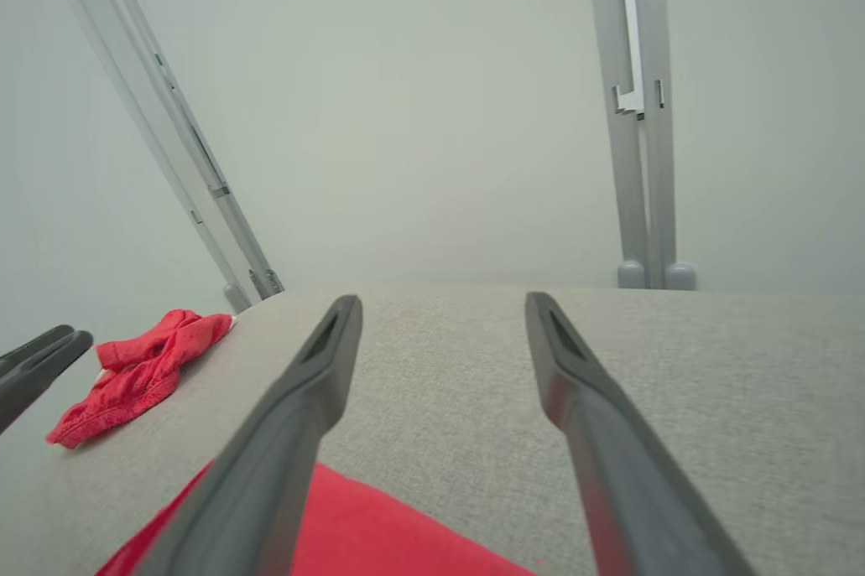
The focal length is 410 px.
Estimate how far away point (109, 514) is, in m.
0.31
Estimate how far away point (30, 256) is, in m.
0.85
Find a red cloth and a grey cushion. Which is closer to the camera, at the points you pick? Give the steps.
Red cloth: pixel (144, 360), depth ~ 45.2 cm
Grey cushion: pixel (796, 391), depth ~ 22.7 cm
Depths: 22.7 < 45.2
Closer to the camera: grey cushion
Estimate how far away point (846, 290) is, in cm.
50.3
